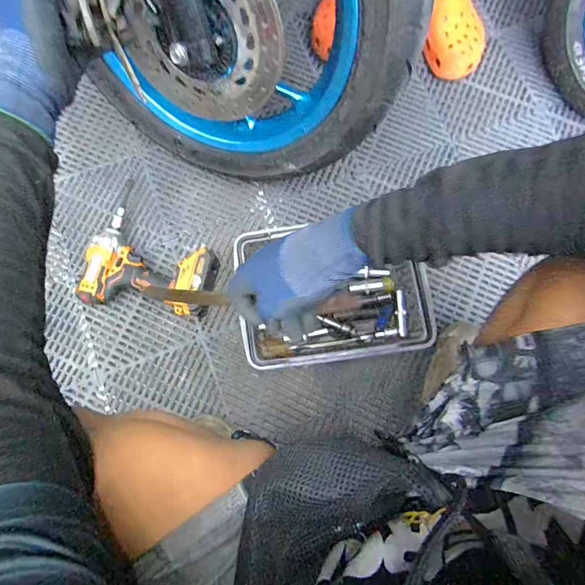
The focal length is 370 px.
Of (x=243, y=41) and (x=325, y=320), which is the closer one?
(x=243, y=41)

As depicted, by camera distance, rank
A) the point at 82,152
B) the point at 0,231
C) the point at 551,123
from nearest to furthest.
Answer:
the point at 0,231
the point at 82,152
the point at 551,123

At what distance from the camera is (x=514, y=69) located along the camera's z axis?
0.802m

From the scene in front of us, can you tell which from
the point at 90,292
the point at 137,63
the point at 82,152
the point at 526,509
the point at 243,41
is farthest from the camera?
the point at 82,152

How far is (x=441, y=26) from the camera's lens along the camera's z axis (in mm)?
736

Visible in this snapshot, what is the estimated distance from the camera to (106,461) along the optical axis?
25.4 centimetres

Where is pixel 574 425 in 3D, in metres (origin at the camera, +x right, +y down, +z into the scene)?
(0.229, 0.108, 0.325)

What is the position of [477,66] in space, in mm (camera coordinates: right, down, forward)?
(390, -482, 790)

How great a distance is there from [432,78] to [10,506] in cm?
93.8

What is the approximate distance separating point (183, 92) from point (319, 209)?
326 millimetres

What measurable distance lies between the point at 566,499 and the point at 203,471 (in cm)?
31.3

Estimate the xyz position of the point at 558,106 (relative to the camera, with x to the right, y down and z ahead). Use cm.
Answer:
(55.0, -39.0, 79.2)

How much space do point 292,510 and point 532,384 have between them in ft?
0.773

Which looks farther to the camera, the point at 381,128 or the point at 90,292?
the point at 381,128

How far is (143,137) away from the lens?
727 mm

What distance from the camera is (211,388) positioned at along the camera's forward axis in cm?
66.5

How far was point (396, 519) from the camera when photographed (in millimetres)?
304

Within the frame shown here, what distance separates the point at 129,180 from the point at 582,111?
0.929 meters

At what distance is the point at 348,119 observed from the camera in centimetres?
48.3

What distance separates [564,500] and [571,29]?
797 mm

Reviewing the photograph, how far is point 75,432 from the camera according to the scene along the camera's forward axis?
0.238 m

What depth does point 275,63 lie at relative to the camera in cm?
43.0

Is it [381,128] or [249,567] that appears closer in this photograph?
[249,567]
